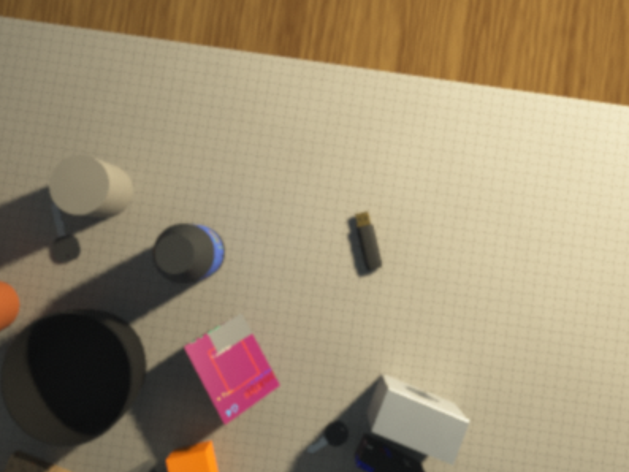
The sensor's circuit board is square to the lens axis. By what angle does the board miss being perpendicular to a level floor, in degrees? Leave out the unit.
89
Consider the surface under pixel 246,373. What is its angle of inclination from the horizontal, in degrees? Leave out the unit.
45
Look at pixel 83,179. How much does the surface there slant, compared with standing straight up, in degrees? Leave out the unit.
90
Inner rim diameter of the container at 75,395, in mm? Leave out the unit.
104
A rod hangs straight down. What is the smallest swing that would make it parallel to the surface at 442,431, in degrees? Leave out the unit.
90
